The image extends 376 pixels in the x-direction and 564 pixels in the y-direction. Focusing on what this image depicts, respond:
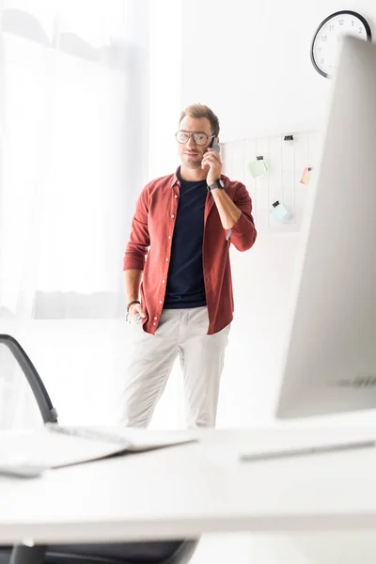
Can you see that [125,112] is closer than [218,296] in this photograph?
No

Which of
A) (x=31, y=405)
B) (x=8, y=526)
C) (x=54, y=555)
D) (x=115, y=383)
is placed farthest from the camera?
(x=115, y=383)

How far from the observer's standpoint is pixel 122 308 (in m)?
2.91

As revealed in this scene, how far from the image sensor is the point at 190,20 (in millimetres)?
3137

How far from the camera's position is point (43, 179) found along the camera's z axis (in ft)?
8.14

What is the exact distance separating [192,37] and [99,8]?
1.85 ft

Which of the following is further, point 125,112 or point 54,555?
point 125,112

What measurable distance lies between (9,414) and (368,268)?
1967mm

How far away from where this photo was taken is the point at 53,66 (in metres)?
2.53

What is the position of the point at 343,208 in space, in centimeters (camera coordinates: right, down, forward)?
(17, -8, 65)

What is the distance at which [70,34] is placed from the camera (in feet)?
8.64

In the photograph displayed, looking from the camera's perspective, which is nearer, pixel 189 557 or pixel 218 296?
pixel 189 557

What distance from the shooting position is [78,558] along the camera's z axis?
3.04 ft

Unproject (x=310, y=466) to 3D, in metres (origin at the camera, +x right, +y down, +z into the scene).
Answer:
(0.17, 0.25, 0.81)

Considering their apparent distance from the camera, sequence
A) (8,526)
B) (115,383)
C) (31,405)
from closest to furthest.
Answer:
(8,526) → (31,405) → (115,383)

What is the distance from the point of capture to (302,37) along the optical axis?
2.84 m

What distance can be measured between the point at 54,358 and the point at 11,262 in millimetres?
486

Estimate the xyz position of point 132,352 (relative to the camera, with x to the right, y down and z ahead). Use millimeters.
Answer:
(-235, 295, 2504)

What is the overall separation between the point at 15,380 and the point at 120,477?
1.71m

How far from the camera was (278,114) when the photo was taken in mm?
2885

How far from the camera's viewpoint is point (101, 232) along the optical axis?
279 cm

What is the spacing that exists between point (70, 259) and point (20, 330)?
0.43 metres

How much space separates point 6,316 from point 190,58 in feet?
5.53
